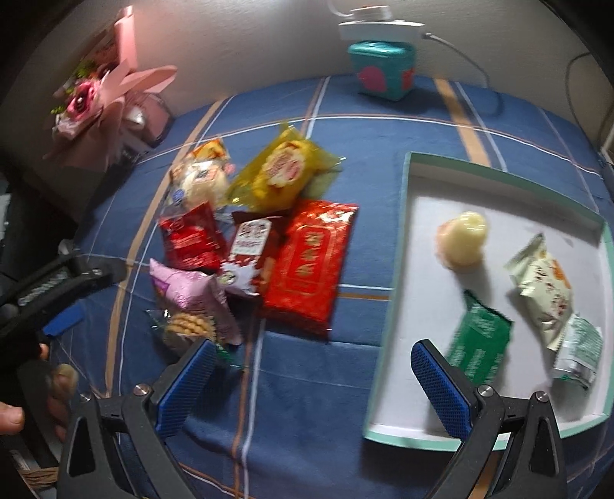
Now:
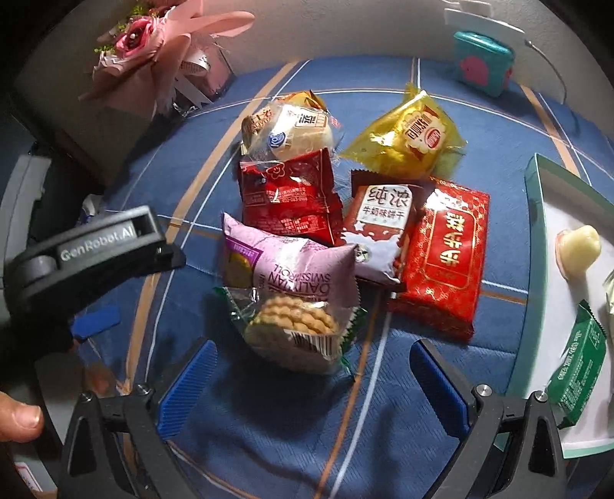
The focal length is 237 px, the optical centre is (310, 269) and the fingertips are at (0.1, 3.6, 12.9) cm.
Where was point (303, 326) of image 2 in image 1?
[188, 331]
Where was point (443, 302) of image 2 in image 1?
[297, 307]
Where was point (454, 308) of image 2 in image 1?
[306, 311]
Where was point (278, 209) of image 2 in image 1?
[181, 252]
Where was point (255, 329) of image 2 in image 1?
[166, 335]
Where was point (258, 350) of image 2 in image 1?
[174, 351]
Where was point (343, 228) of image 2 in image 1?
[223, 259]
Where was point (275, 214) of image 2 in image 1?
[180, 255]
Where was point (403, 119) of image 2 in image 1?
[267, 161]
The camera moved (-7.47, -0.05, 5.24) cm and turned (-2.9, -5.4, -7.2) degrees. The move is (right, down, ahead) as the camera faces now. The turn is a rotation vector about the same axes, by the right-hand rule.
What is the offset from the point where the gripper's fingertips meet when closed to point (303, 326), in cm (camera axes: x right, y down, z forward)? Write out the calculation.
Same point in image 1: (188, 331)
Lens distortion: too large to triangulate
Depth ~ 10.8 cm
Right of the camera = (x - centre x) * depth / focal length = (303 - 310) * 10.8 / 237 = -0.3 cm
Down from the camera = (y - centre y) * depth / focal length = (326 - 269) * 10.8 / 237 = 2.6 cm
From the fingertips = (right, down, depth) - fingertips = (-0.3, 2.6, 10.8) - (0.1, 3.6, 12.9) = (-0.4, -1.0, -2.1) cm
Between the fingers? maybe
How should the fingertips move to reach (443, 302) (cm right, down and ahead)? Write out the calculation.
Same point in image 1: (297, 307)
Lens distortion: too large to triangulate
Depth ~ 12.3 cm
Right of the camera ~ 7.9 cm
Down from the camera ~ 1.9 cm
From the fingertips = (right, down, depth) - fingertips = (7.9, 1.9, 12.3) - (0.1, 3.6, 12.9) = (7.8, -1.7, -0.6) cm
Between the fingers? no
